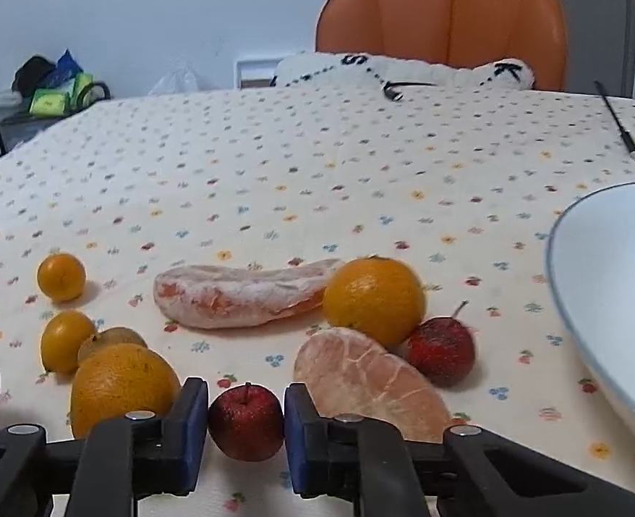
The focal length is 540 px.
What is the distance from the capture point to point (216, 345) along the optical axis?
0.736 ft

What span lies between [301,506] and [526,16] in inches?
35.32

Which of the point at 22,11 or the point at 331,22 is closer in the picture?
the point at 331,22

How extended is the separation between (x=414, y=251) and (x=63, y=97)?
1802mm

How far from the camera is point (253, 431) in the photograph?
123 millimetres

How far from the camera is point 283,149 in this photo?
1.349 feet

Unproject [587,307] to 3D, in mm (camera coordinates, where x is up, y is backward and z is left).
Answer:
(-19, -198, -109)

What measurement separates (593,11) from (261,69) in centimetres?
115.6

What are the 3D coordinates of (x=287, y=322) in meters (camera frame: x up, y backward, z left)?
(-0.028, -0.234, 0.013)

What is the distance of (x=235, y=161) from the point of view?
1.308 ft

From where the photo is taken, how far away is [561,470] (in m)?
0.07

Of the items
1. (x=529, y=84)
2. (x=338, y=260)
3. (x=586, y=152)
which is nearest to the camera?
(x=338, y=260)

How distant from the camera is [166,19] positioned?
5.641 feet

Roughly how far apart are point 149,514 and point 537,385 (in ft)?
0.48

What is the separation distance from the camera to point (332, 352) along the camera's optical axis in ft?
0.61

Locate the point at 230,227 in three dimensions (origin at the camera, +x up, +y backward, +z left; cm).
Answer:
(1.8, -31.1, 5.0)

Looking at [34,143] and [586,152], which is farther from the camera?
[34,143]

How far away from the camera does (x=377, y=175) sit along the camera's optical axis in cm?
36.0

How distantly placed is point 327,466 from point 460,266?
0.621 ft

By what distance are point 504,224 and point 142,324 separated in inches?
8.00

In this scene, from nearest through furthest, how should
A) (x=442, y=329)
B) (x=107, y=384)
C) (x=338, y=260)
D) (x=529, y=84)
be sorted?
(x=107, y=384)
(x=442, y=329)
(x=338, y=260)
(x=529, y=84)

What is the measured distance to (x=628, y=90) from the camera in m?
1.59

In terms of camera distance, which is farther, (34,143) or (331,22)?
(331,22)
